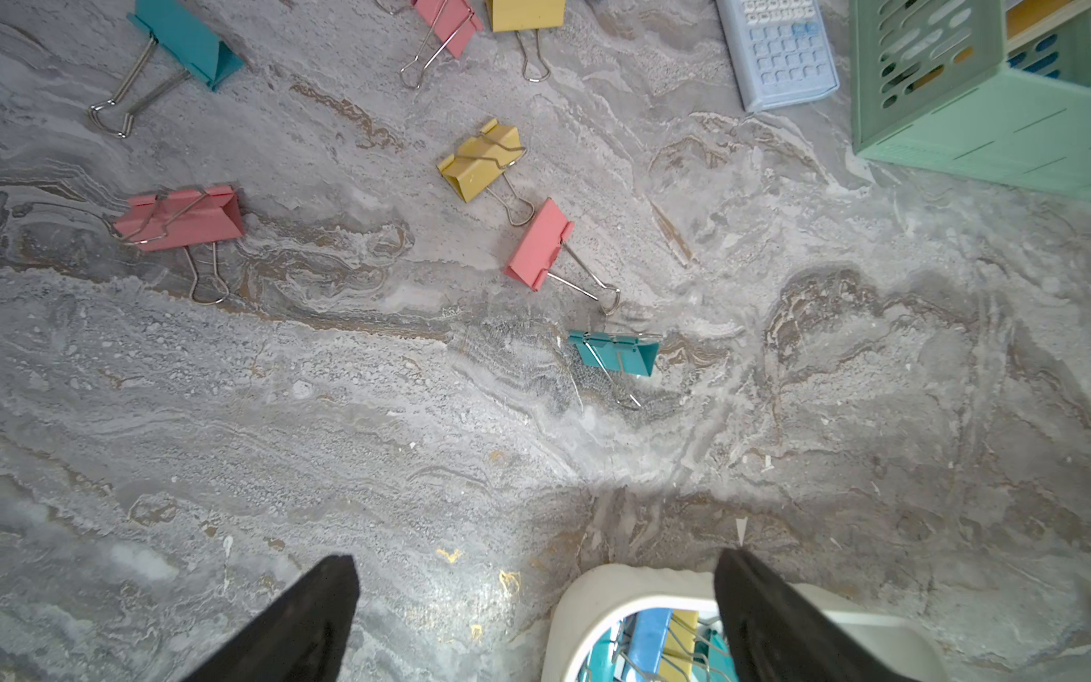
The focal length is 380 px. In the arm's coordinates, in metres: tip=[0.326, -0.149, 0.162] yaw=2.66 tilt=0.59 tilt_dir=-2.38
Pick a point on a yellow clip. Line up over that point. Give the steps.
Yellow clip: pixel (486, 154)
Spot straight below the gripper: (486, 457)
Error right in the picture ~ -0.003 m
Error up in the picture ~ 0.172 m
Picture right, in the arm's axes = (cos(yaw), sin(yaw)) = (cos(2.66), sin(2.66)) = (-0.886, 0.463)
Picture up, in the arm's axes = (-sin(yaw), cos(yaw)) = (-0.463, -0.886)
Move = error right * picture right + error up * picture up = -0.003 * (-0.886, 0.463) + 0.172 * (-0.463, -0.886) = (-0.077, -0.154) m
New position = tip + move = (0.326, -0.149) + (-0.077, -0.154) = (0.249, -0.303) m
Length of the move = sqrt((-0.077)**2 + (-0.154)**2) = 0.172 m
Lined up already (within 0.02 m)? 0.172 >= 0.02, so no
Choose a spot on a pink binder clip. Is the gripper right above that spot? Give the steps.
Pink binder clip: pixel (547, 235)
Spot straight below the gripper: (486, 457)
Error right in the picture ~ 0.037 m
Error up in the picture ~ 0.131 m
Picture right, in the arm's axes = (cos(yaw), sin(yaw)) = (cos(2.66), sin(2.66)) = (-0.886, 0.463)
Picture up, in the arm's axes = (-sin(yaw), cos(yaw)) = (-0.463, -0.886)
Move = error right * picture right + error up * picture up = 0.037 * (-0.886, 0.463) + 0.131 * (-0.463, -0.886) = (-0.093, -0.099) m
New position = tip + move = (0.326, -0.149) + (-0.093, -0.099) = (0.233, -0.248) m
Length of the move = sqrt((-0.093)**2 + (-0.099)**2) = 0.136 m
Lined up (within 0.02 m)? 0.136 >= 0.02, so no
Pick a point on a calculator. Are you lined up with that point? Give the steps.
Calculator: pixel (778, 46)
Spot straight below the gripper: (486, 457)
Error right in the picture ~ 0.212 m
Error up in the picture ~ 0.275 m
Picture right, in the arm's axes = (cos(yaw), sin(yaw)) = (cos(2.66), sin(2.66)) = (-0.886, 0.463)
Picture up, in the arm's axes = (-sin(yaw), cos(yaw)) = (-0.463, -0.886)
Move = error right * picture right + error up * picture up = 0.212 * (-0.886, 0.463) + 0.275 * (-0.463, -0.886) = (-0.315, -0.145) m
New position = tip + move = (0.326, -0.149) + (-0.315, -0.145) = (0.011, -0.294) m
Length of the move = sqrt((-0.315)**2 + (-0.145)**2) = 0.347 m
Lined up (within 0.02 m)? 0.347 >= 0.02, so no
